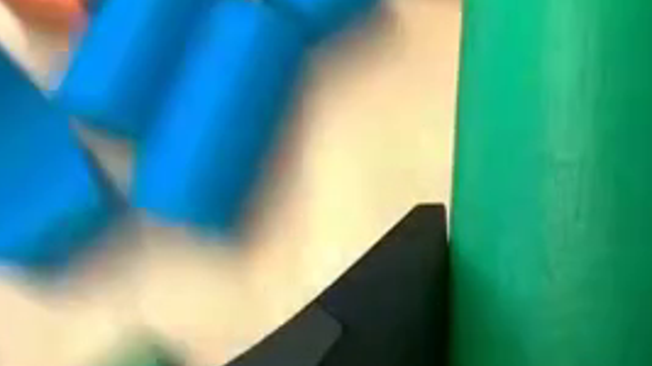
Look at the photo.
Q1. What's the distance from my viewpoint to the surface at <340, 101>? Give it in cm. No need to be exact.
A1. 23

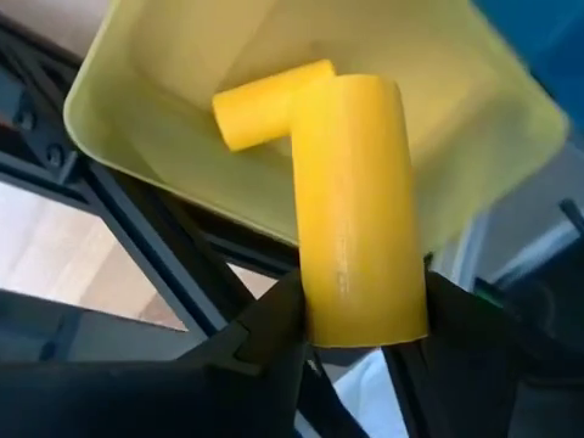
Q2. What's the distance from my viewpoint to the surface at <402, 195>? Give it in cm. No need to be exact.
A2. 9

